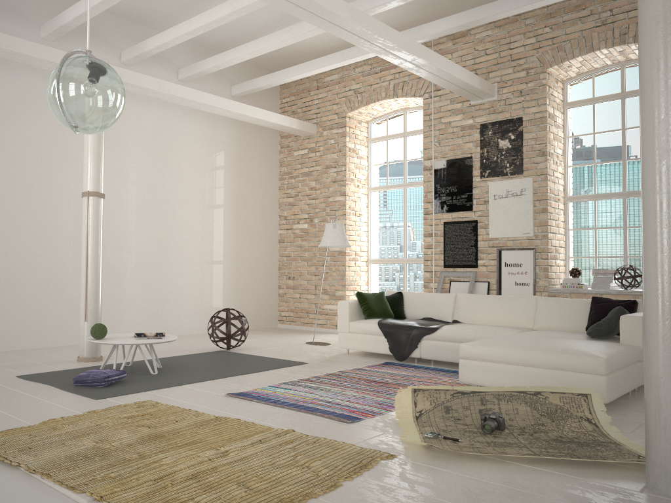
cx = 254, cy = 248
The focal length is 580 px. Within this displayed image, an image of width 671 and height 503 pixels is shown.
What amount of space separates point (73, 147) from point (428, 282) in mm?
5516

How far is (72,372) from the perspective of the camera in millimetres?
5761

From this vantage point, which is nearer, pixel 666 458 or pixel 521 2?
pixel 666 458

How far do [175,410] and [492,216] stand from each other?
5.69 meters

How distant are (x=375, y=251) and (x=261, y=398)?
19.8 ft

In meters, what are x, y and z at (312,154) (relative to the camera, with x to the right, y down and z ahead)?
(1.04, -1.68, 10.46)

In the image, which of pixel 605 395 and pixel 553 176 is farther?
pixel 553 176

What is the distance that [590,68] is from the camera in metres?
7.83

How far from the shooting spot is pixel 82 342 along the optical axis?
6.54 m

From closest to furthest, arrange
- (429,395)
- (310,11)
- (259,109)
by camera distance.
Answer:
1. (429,395)
2. (310,11)
3. (259,109)

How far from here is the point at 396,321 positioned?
22.5ft

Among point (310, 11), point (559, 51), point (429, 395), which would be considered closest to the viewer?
point (429, 395)

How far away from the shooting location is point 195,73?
9063 millimetres

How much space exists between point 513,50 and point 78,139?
20.1 feet

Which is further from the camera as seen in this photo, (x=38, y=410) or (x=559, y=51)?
(x=559, y=51)

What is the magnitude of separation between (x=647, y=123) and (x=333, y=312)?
291 inches

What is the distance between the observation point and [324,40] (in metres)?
9.44

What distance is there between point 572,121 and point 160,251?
6216 mm

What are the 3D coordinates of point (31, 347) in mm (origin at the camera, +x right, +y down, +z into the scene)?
(-2905, 1285, 7581)

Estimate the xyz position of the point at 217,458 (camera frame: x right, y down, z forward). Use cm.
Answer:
(-20, 114, 316)

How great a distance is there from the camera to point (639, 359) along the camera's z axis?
16.4 ft

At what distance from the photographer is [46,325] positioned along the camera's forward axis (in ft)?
25.4

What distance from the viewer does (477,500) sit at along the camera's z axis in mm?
2640
